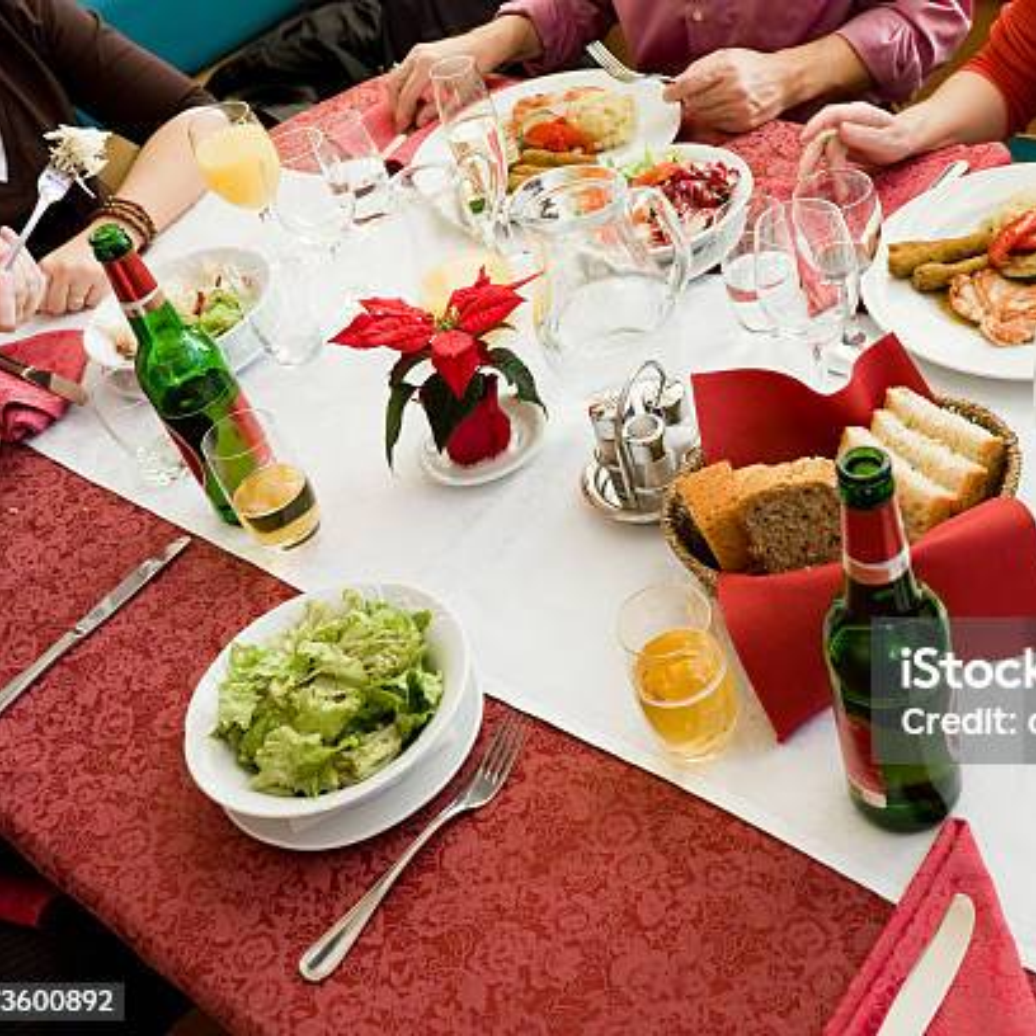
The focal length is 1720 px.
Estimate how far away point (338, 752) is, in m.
1.008
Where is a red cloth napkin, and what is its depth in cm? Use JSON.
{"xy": [796, 600], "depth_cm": 98.2}
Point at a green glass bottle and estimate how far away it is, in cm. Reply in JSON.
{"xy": [884, 636], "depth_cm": 88.7}
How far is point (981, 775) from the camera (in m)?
0.974
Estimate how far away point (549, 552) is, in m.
1.192
